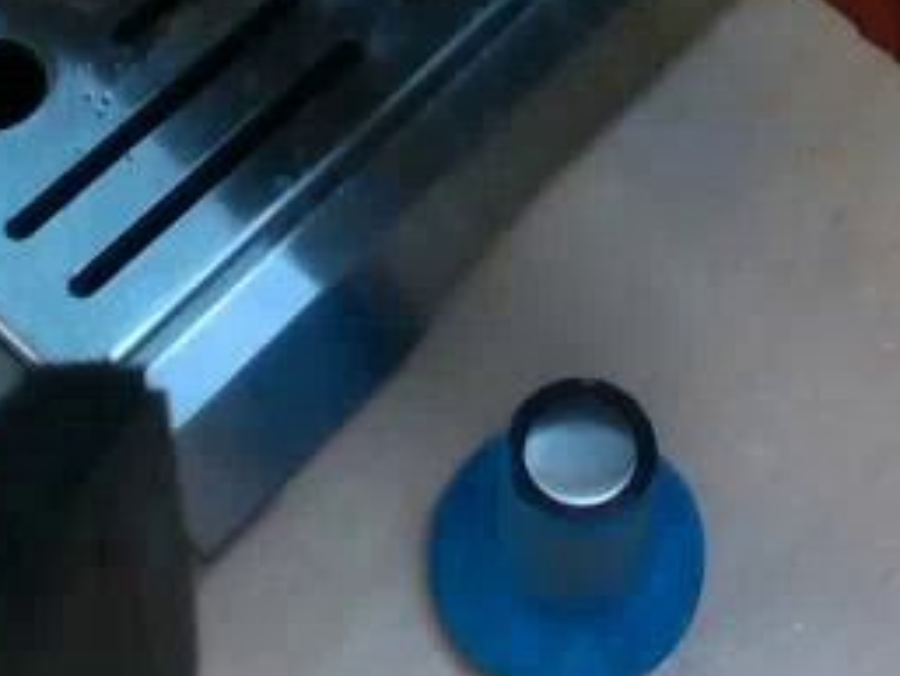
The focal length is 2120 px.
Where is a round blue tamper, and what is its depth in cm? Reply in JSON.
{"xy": [565, 537], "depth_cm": 33.8}
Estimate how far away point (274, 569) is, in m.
0.40
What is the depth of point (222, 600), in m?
0.39
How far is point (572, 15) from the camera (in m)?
0.40
